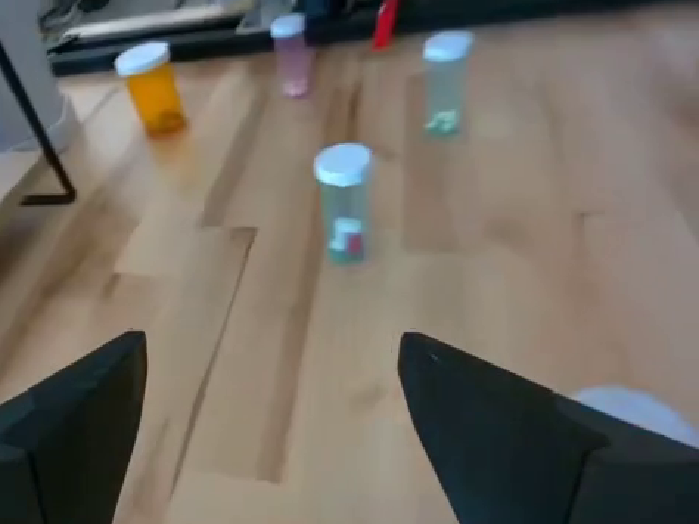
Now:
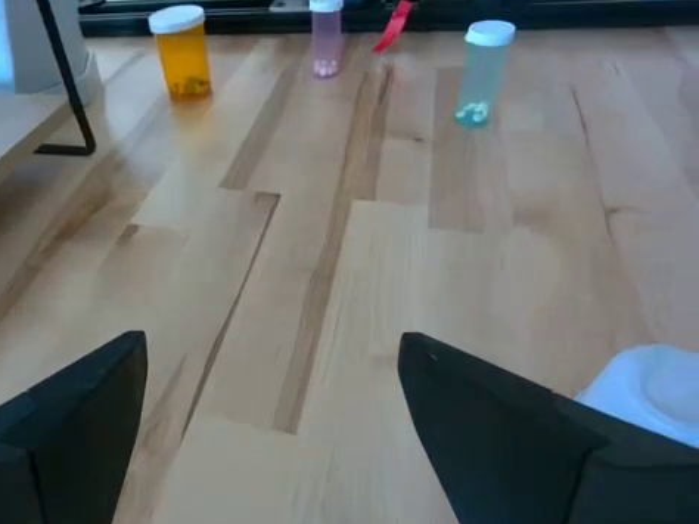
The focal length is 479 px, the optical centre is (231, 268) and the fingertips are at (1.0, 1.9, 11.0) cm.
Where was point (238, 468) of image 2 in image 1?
out of view
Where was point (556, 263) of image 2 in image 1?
[529, 279]
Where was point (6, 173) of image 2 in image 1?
out of view
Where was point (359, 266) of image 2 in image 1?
[335, 300]
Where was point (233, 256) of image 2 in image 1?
[212, 300]
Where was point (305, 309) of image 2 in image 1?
[284, 350]
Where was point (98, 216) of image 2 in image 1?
[82, 267]
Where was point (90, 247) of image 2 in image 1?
[75, 301]
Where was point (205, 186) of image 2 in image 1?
[183, 226]
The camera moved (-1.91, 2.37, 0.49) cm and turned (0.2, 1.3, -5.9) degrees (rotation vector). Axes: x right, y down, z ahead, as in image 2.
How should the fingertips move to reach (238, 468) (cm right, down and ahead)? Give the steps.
In image 1: out of view, so can't triangulate
Depth ≈ 18.2 cm
Right of the camera = (x − centre x) × depth ÷ focal length = (238 − 231) × 18.2 ÷ 479 = 0.3 cm
Down from the camera = (y − centre y) × depth ÷ focal length = (468 − 268) × 18.2 ÷ 479 = 7.6 cm
Offset = (right, down, depth) − fingertips = (0.3, 7.6, 18.2) − (1.0, 1.9, 11.0) = (-0.7, 5.7, 7.2) cm
Would the fingertips close on that exact spot? no
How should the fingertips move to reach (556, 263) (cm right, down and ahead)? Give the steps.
In image 1: (529, 279)
Lens distortion: small
With the camera's turn undone = (529, 279) rotated by (-0.2, -1.3, 5.9) degrees = (511, 310)
Disparity in y = 310 − 263 = 47 px
Pixels from centre = 310 − 268 = 42 px
Depth = (focal length × move down − pixels from centre × move ahead) ÷ disparity = (479 × 2.37 − 42 × 0.49) ÷ 47 = (1135.23 − 20.58) ÷ 47 = 1114.65 ÷ 47 = 23.7 cm
Right of the camera ≈ 16.3 cm
Down from the camera ≈ -0.3 cm
Offset = (right, down, depth) − fingertips = (16.3, -0.3, 23.7) − (1.0, 1.9, 11.0) = (15.3, -2.2, 12.7) cm
Would the fingertips close on that exact spot? no
